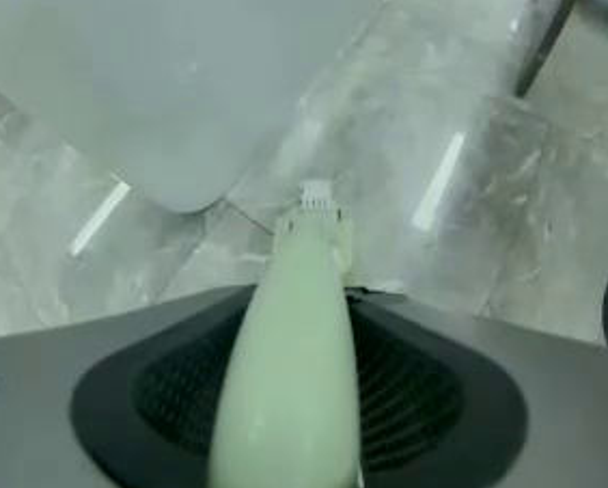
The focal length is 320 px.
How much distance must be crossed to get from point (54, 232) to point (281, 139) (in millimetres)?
500

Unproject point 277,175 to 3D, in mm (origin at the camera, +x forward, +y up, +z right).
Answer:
(533, 110, -45)

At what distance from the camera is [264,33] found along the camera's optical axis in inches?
14.65

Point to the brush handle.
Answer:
(281, 419)

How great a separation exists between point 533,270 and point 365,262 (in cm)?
24.8

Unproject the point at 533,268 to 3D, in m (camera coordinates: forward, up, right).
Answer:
(0.437, -0.055, 0.330)

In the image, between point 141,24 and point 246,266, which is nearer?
point 141,24

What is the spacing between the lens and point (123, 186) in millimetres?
581

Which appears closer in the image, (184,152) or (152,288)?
(184,152)

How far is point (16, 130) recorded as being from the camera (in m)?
0.696

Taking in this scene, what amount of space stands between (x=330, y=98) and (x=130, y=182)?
0.370 metres

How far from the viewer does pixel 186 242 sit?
535 millimetres

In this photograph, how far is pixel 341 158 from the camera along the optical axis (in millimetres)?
520

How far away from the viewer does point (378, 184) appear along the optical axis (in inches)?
19.77

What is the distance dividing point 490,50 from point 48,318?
99.5 centimetres

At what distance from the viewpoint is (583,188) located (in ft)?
1.437

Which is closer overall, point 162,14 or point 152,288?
point 162,14

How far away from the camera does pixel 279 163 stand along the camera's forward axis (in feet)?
1.765
